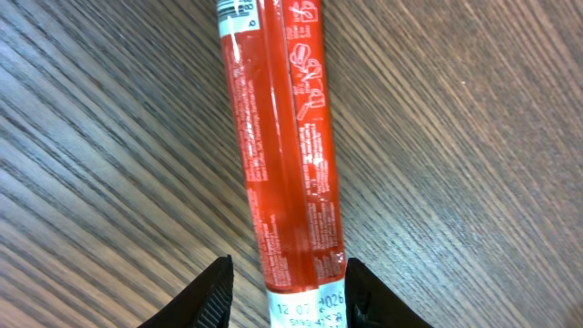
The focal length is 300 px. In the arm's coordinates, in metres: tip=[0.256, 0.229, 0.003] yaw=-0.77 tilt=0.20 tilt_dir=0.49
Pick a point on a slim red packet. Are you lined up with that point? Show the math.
Slim red packet: at (270, 28)
Spot straight below the gripper: (288, 271)
Offset right in the image ≈ -0.005 m
Offset up in the image ≈ 0.072 m
Image right, in the arm's axes = (cos(yaw), sin(yaw)) = (cos(-0.77), sin(-0.77)) = (0.718, -0.696)
Image up, in the arm's axes = (-sin(yaw), cos(yaw)) = (0.696, 0.718)
Move = offset right · image right + offset up · image up = -0.005 · (0.718, -0.696) + 0.072 · (0.696, 0.718) = (0.047, 0.055) m
Goal = tip + move = (0.256, 0.229) + (0.047, 0.055) = (0.303, 0.284) m
Length of the move = √(0.047² + 0.055²) = 0.072 m
Lined up (within 0.02 m)? 0.072 ≥ 0.02, so no
